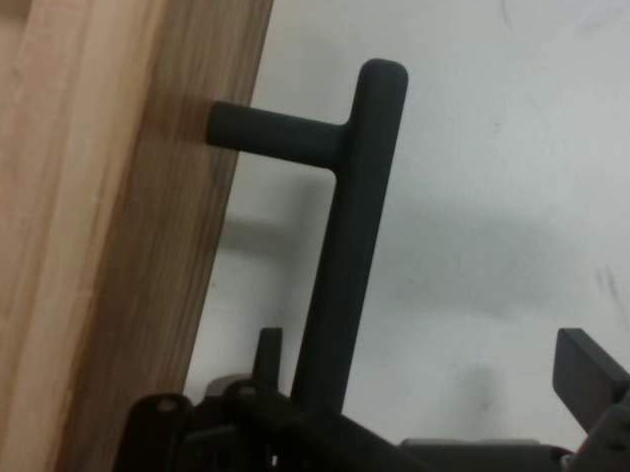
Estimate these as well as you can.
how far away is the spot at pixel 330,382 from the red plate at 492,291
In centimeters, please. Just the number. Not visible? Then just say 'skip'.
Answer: skip
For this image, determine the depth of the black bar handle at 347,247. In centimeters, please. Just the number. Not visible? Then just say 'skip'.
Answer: 15.7
